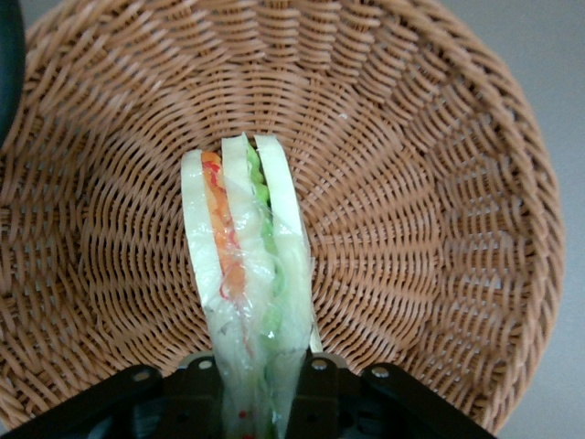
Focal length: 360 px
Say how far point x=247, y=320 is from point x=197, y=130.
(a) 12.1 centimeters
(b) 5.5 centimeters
(a) 12.1 centimeters
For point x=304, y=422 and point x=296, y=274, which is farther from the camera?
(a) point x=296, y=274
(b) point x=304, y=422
(a) point x=296, y=274
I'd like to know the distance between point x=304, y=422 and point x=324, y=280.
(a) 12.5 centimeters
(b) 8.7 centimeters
(a) 12.5 centimeters
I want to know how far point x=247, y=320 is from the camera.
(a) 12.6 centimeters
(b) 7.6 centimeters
(a) 12.6 centimeters
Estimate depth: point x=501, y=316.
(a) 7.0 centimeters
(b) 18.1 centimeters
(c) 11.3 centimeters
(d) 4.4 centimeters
(b) 18.1 centimeters
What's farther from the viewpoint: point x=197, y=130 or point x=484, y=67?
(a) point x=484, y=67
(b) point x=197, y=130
(b) point x=197, y=130
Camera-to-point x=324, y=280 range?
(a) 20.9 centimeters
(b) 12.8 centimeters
(a) 20.9 centimeters
